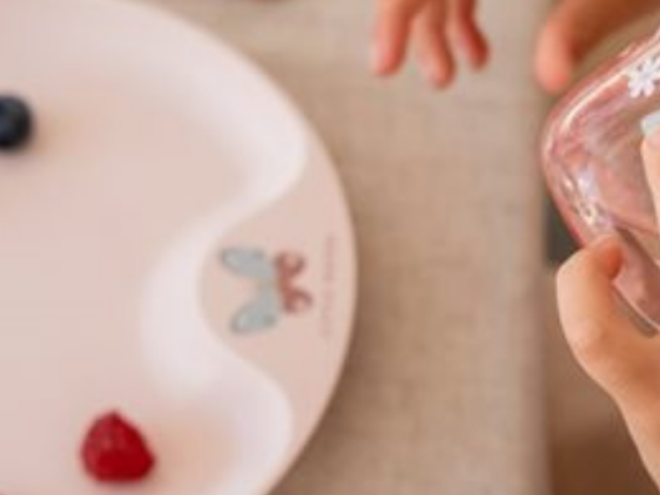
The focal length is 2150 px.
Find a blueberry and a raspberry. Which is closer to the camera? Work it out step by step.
Blueberry: pixel (4, 122), depth ≈ 56.3 cm
Raspberry: pixel (116, 450), depth ≈ 50.8 cm
Comparison: 50.8 < 56.3
Answer: raspberry
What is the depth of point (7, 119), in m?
0.563
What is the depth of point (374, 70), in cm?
59.4
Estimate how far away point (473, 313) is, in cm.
55.0
